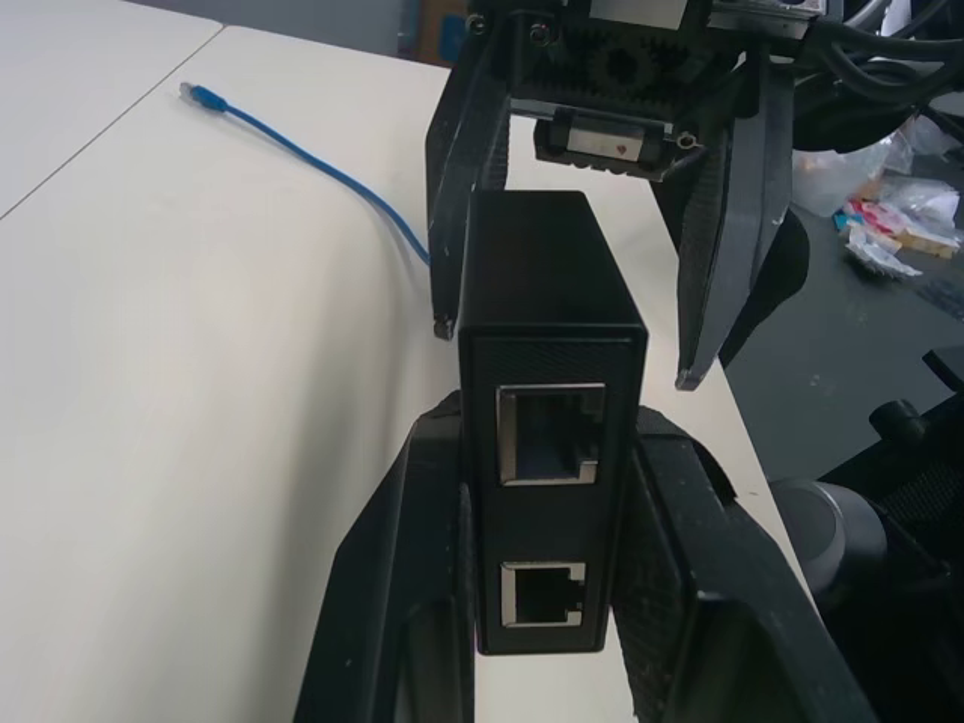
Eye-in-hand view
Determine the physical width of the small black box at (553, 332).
~2.0 cm
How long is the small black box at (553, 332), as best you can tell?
~7.4 cm
